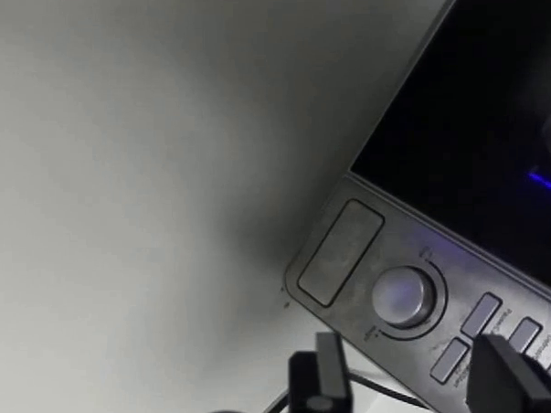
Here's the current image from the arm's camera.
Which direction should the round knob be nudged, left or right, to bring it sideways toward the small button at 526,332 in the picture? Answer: right
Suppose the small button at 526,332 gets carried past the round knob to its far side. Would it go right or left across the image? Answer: left
